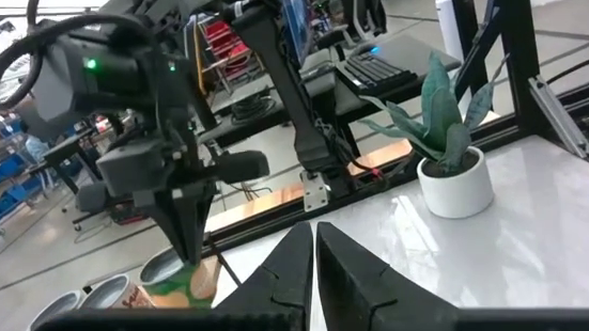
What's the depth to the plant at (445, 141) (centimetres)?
~47.6 cm
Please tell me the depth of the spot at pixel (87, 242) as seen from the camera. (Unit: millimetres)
~3539 mm
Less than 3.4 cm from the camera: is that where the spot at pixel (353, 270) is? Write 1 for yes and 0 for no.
0
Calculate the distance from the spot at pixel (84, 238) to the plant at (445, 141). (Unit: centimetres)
~414.2 cm
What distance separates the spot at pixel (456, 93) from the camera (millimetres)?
~596 mm
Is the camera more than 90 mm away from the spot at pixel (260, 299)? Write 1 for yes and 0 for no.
0
